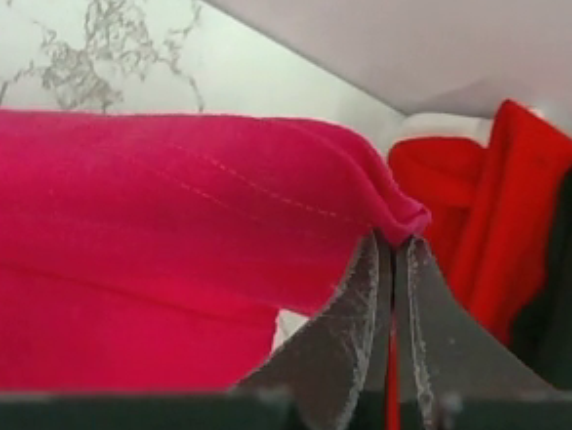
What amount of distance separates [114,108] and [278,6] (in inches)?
3.05

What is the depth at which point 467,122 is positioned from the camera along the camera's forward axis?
33.6 cm

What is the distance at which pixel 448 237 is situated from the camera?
0.300 m

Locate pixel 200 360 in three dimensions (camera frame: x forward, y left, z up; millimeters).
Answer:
(304, 32, -55)

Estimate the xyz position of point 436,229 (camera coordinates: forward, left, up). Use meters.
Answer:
(0.301, -0.060, -0.006)

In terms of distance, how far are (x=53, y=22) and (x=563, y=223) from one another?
0.209 meters

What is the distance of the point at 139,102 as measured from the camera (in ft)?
1.020

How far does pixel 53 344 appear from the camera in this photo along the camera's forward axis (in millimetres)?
283

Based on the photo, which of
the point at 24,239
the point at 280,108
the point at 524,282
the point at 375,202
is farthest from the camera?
the point at 280,108

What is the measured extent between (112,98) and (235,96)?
5.2cm

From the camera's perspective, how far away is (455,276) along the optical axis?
29.0cm

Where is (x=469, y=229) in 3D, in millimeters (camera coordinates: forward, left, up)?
(291, -71, -6)

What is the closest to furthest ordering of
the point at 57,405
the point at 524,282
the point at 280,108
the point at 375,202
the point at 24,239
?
the point at 57,405, the point at 375,202, the point at 24,239, the point at 524,282, the point at 280,108

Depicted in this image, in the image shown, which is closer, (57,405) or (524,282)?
(57,405)

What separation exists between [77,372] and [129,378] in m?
0.018

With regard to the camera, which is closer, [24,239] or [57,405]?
[57,405]

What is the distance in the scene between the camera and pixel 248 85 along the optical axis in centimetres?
33.4

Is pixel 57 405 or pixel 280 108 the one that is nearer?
pixel 57 405

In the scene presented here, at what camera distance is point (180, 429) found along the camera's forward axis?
0.116 feet

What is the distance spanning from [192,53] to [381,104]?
0.096 metres

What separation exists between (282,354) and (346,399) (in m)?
0.018

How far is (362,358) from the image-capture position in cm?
8.9

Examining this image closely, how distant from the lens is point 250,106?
33.3cm
